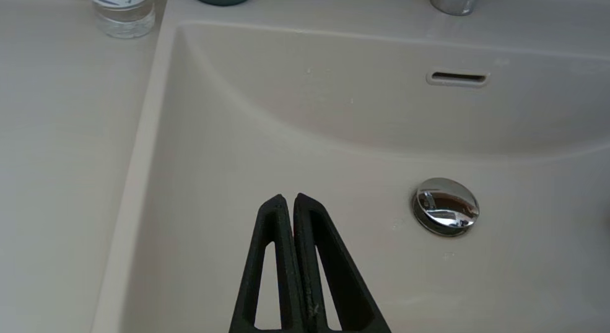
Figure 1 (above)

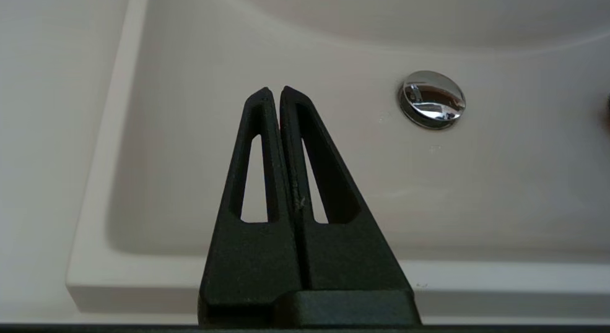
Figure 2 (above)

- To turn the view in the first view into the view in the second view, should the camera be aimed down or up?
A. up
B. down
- B
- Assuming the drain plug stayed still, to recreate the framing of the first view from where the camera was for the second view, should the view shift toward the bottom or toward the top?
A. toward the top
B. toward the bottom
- A
